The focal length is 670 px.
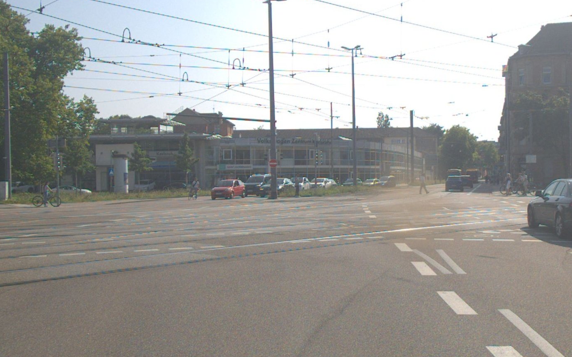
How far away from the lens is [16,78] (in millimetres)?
60629

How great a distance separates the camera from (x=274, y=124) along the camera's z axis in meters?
47.9

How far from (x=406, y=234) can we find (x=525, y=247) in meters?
3.50

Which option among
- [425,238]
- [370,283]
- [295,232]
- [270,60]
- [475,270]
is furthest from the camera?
[270,60]

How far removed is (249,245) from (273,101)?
33.5 m

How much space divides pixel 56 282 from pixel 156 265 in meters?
2.05

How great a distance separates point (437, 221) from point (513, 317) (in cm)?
1391

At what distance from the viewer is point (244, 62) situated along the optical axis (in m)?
30.0

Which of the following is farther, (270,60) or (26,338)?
(270,60)

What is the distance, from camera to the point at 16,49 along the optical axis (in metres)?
60.4

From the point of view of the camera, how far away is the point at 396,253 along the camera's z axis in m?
13.1

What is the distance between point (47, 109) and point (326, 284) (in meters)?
60.4

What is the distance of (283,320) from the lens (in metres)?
7.40

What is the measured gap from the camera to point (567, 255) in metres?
12.9

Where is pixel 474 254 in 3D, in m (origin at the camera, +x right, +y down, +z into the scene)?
(3.69, 1.43, 12.89)

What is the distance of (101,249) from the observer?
14938 mm

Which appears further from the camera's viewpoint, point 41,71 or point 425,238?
point 41,71

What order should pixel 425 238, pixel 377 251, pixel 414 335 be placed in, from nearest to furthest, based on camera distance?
1. pixel 414 335
2. pixel 377 251
3. pixel 425 238

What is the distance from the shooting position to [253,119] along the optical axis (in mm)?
48366

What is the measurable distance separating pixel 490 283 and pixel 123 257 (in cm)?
700

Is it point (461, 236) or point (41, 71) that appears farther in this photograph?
point (41, 71)

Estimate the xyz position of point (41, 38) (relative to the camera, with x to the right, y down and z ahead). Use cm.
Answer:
(-2567, -1403, 7249)

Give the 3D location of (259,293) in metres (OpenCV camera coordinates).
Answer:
(-0.35, 1.48, 9.06)
